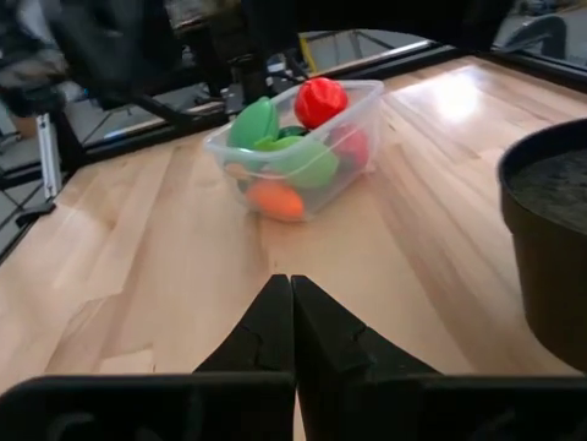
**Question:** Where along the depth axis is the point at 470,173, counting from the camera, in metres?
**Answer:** 0.396 m.

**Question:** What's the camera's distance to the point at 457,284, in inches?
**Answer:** 11.0 in.

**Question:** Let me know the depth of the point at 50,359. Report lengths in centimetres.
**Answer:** 30.6 cm.

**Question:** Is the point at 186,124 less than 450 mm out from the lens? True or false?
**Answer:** False.

